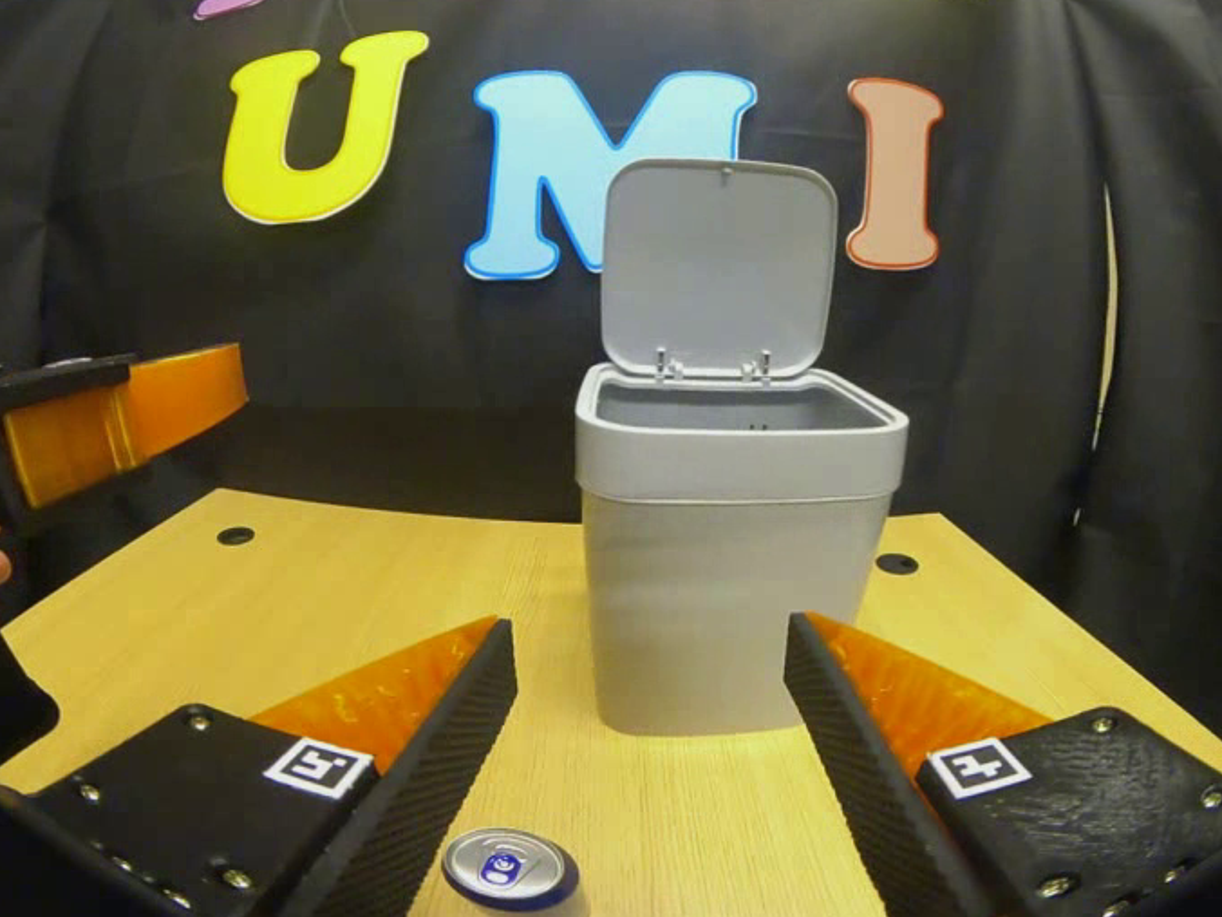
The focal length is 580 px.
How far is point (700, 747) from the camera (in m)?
0.33
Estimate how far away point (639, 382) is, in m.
0.46
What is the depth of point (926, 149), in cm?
65.0
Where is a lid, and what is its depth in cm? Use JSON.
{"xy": [716, 230], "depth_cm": 43.9}
